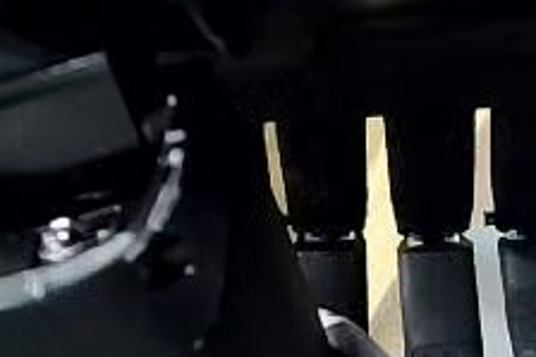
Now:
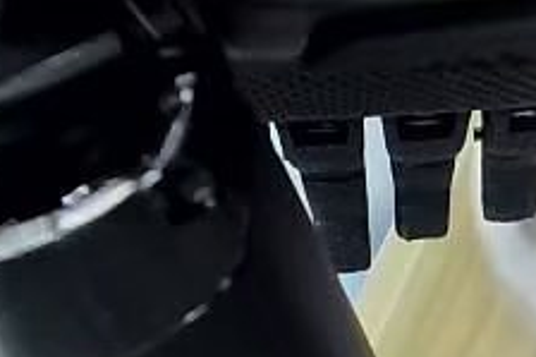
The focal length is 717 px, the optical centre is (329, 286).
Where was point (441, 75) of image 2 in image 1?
on the gripper
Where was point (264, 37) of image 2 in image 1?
on the gripper
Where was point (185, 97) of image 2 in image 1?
on the gripper
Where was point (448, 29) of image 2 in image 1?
on the gripper
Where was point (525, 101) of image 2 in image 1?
on the gripper
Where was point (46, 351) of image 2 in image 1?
on the gripper
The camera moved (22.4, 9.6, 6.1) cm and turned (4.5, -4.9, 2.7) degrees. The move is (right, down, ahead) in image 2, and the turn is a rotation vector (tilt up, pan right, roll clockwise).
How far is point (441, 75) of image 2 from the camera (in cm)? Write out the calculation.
In image 1: it moves with the camera, so can't triangulate
Depth ≈ 6.7 cm
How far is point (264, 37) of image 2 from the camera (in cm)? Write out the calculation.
In image 1: it moves with the camera, so can't triangulate
Depth ≈ 5.7 cm
